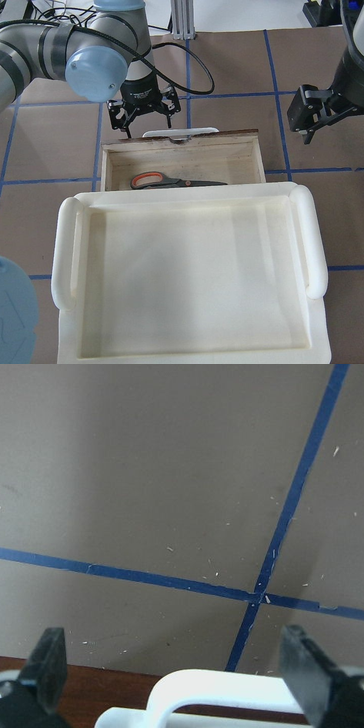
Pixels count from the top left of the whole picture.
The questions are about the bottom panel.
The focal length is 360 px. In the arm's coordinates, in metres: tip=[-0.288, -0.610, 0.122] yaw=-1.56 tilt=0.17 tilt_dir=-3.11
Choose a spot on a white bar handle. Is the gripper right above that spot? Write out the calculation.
White bar handle: at (218, 690)
Where the gripper would land: (164, 531)
Gap right in the picture ≈ 0.021 m
Gap up in the picture ≈ -0.029 m
Picture right, in the arm's axes = (cos(yaw), sin(yaw)) = (cos(-1.56), sin(-1.56)) = (0.011, -1.000)
Picture up, in the arm's axes = (-sin(yaw), cos(yaw)) = (1.000, 0.011)
Move = gap right · picture right + gap up · picture up = 0.021 · (0.011, -1.000) + (-0.029) · (1.000, 0.011) = (-0.029, -0.021) m
New position = tip + move = (-0.288, -0.610) + (-0.029, -0.021) = (-0.317, -0.631) m
Distance to move = √((-0.029)² + (-0.021)²) = 0.036 m
Lined up (within 0.02 m)? 0.036 ≥ 0.02, so no
